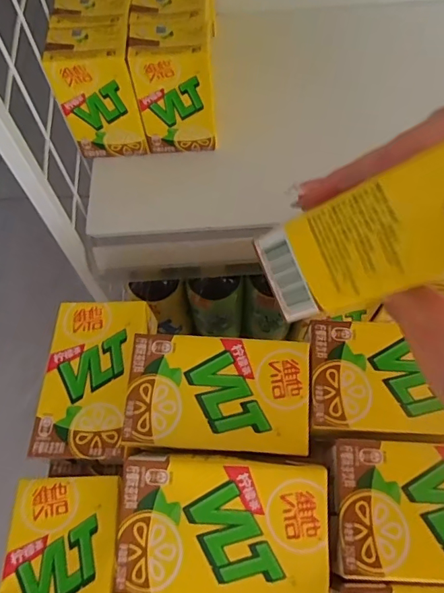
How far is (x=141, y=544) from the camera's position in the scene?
24.0 centimetres

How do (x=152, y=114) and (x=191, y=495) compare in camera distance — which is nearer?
(x=191, y=495)

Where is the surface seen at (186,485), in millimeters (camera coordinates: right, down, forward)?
(-18, 97, 245)

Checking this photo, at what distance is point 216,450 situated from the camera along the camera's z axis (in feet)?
0.86

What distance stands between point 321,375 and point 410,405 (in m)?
0.05

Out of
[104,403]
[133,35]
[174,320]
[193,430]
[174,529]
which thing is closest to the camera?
[174,529]

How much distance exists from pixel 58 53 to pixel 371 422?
34.4cm

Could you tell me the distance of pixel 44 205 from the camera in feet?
1.11

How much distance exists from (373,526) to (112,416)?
0.538 ft

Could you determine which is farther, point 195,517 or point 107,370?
point 107,370

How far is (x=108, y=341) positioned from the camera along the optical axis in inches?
12.81

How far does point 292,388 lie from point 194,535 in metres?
0.09

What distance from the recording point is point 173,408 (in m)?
0.27

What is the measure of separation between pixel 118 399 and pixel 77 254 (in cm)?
15.0

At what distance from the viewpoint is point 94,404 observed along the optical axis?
30.6cm

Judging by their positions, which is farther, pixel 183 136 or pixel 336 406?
pixel 183 136

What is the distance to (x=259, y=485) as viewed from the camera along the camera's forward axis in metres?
0.24

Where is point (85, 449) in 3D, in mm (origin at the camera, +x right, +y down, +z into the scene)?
(-85, 95, 294)

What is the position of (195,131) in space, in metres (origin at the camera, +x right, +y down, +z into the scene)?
(-0.024, -0.151, 0.420)

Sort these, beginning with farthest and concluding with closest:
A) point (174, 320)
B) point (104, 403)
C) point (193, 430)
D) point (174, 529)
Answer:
point (174, 320) > point (104, 403) > point (193, 430) > point (174, 529)

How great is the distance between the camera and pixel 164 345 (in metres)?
0.28

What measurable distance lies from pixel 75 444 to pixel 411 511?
197 mm

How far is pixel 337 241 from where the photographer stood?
0.590ft
